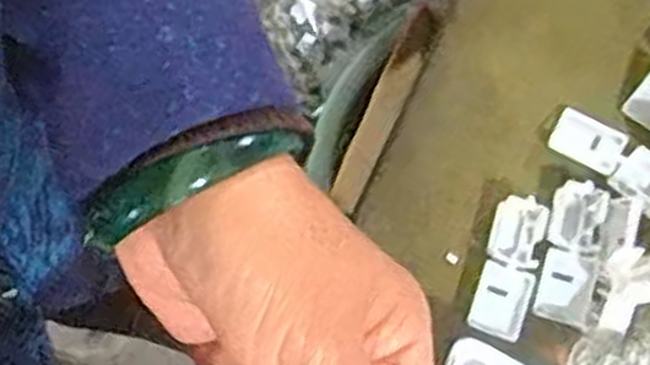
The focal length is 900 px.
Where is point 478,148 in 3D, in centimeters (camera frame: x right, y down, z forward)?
(6.2, -1.4, 38.8)

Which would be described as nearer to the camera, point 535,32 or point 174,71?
point 174,71

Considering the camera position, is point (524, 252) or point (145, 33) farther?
point (524, 252)

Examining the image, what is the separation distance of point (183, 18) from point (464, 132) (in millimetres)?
176

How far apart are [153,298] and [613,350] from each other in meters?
0.181

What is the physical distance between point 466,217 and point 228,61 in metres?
0.164

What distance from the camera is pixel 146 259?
26.2cm

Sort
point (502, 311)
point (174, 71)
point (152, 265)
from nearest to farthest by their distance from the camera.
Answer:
point (174, 71) < point (152, 265) < point (502, 311)

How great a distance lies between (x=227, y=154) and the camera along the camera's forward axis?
0.242 meters

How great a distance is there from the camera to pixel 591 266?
1.225 feet

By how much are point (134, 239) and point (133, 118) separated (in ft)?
0.130

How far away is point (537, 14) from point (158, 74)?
21.5 centimetres

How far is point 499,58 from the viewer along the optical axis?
39.6 centimetres

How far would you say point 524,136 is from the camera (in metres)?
0.391

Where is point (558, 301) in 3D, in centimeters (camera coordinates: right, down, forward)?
(9.0, 4.6, 37.5)

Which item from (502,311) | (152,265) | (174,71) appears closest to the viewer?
(174,71)

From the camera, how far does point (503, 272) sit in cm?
37.0

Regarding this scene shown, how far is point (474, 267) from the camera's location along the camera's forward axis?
1.223 ft

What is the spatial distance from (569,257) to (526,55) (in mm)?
87

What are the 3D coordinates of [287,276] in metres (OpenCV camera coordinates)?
(-0.010, 0.025, 0.241)

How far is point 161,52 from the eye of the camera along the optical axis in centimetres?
23.8

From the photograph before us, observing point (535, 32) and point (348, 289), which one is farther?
point (535, 32)

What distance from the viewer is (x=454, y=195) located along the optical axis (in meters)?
0.381
